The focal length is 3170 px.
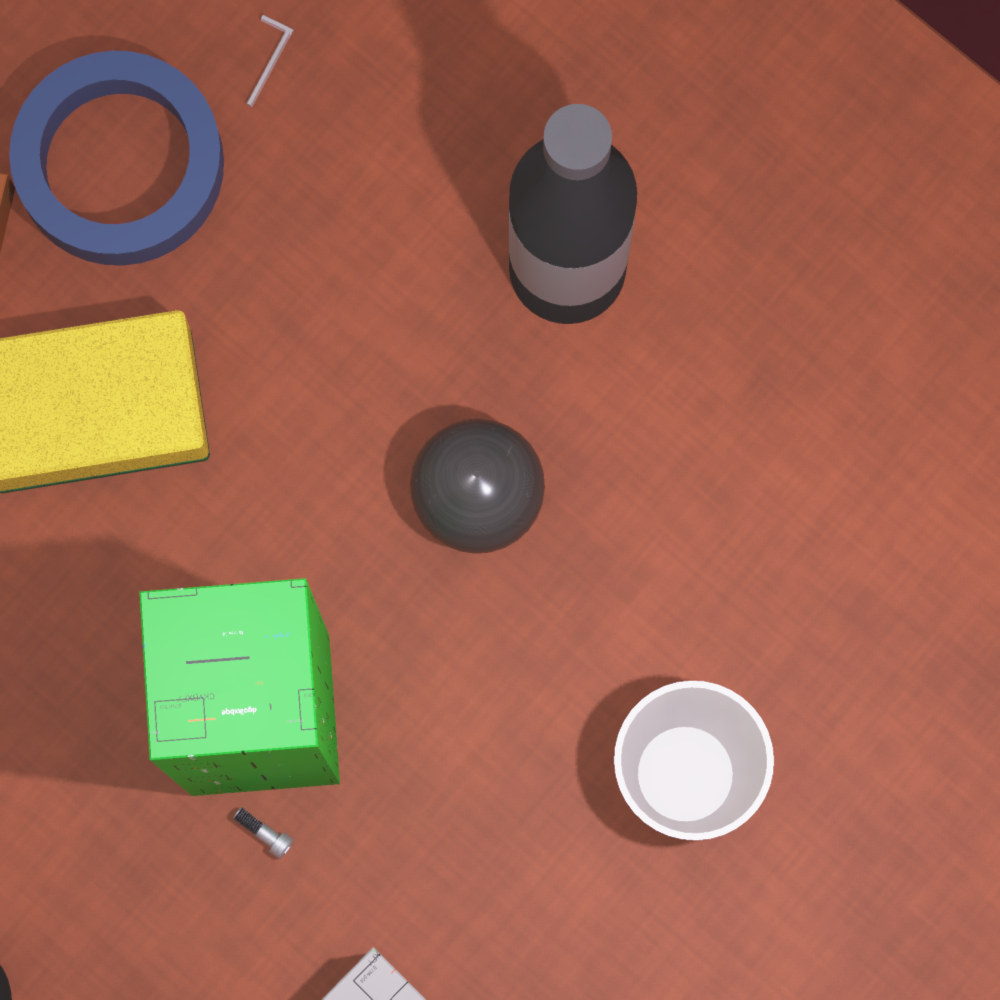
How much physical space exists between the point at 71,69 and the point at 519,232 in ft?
0.902

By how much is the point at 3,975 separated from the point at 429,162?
0.462 m

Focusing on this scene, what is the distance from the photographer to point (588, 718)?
157.6 cm

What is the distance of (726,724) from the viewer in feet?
5.052

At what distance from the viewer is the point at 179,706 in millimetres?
1385

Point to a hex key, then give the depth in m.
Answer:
[273, 58], 1.633 m

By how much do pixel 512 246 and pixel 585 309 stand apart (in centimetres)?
6.7

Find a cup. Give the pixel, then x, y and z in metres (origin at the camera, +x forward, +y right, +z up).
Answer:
[694, 760], at (1.569, 0.096, -0.129)

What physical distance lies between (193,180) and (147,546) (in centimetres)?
18.6

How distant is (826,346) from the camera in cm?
160.9

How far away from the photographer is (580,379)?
5.271 ft

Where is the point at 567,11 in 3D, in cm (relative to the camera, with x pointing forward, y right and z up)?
(164.1, 3.5, 25.3)

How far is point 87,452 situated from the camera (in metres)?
1.563

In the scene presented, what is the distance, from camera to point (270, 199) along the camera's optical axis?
5.326 ft

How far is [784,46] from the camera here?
1.637 meters

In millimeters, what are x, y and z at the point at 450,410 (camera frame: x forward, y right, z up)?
(1604, -25, 45)
